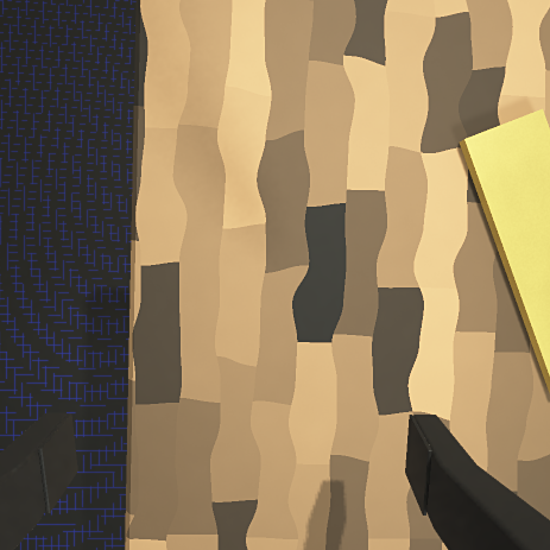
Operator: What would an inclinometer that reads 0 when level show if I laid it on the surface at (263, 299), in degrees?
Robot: Roughly 0°.
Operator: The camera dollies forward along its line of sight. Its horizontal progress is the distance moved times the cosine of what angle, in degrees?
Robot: Roughly 86°.
